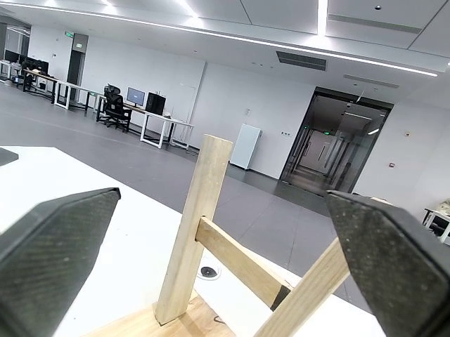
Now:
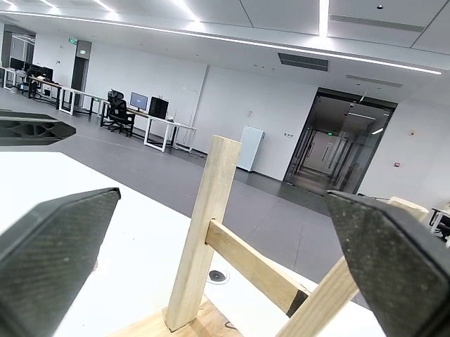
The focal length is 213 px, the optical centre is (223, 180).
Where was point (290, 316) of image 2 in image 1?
[273, 310]
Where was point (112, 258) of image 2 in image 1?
[104, 254]
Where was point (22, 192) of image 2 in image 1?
[15, 187]
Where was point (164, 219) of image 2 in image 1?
[157, 216]
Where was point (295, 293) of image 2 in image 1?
[279, 288]
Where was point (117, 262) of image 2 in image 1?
[110, 258]
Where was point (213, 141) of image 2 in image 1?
[204, 140]
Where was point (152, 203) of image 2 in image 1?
[147, 199]
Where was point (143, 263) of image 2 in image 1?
[135, 259]
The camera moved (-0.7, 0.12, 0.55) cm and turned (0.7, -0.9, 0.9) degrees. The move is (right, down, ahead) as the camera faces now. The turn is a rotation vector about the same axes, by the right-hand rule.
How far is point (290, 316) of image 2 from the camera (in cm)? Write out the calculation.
Same point in image 1: (273, 310)
Lens distortion: small
With the camera's turn undone = (273, 310) rotated by (-0.7, 0.9, -0.9) degrees = (279, 313)
Shift in x = 279 - 290 = -11 px
Pixels from centre = 279 - 223 = 56 px
Depth = (focal length * move right - pixels from centre * move ahead) / shift = (213 * (-0.7) - 56 * 0.55) / (-11) = (-149.1 - 30.8) / (-11) = -179.9 / (-11) = 16.4 cm
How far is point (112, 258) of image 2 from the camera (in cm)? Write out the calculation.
Same point in image 1: (104, 254)
Lens distortion: small
With the camera's turn undone = (104, 254) rotated by (-0.7, 0.9, -0.9) degrees = (109, 258)
Shift in x = 109 - 112 = -3 px, too small to triangulate
Depth by eye ≈ 33.3 cm
